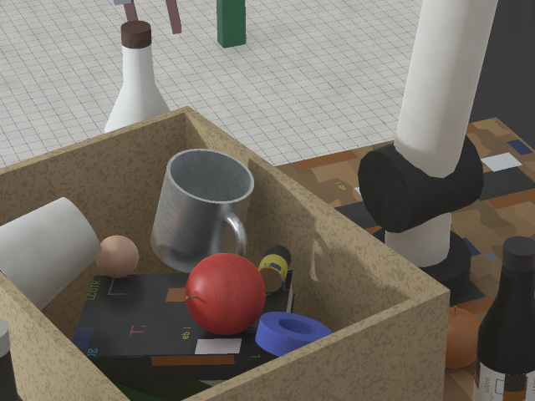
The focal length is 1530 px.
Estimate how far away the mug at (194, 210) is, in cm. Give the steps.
Actual size ≈ 8.2 cm
Opposite edges: (158, 207), (245, 215)
Size in the image = √((245 − 158)² + (215 − 207)²) = 87 px
Distance from the camera = focal length × actual size / size in the image = 1530 × 8.2 / 87 = 144.2 cm
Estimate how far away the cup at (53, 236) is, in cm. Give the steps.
Actual size ≈ 9.0 cm
Opposite edges: (8, 279), (80, 211)
Size in the image = √((80 − 8)² + (279 − 211)²) = 99 px
Distance from the camera = focal length × actual size / size in the image = 1530 × 9.0 / 99 = 139.1 cm
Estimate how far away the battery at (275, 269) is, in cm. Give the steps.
Actual size ≈ 2.5 cm
Opposite edges: (260, 264), (286, 273)
Size in the image = √((286 − 260)² + (273 − 264)²) = 28 px
Distance from the camera = focal length × actual size / size in the image = 1530 × 2.5 / 28 = 136.6 cm
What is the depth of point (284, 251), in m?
1.399
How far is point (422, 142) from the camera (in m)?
1.536
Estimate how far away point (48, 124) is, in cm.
344.2
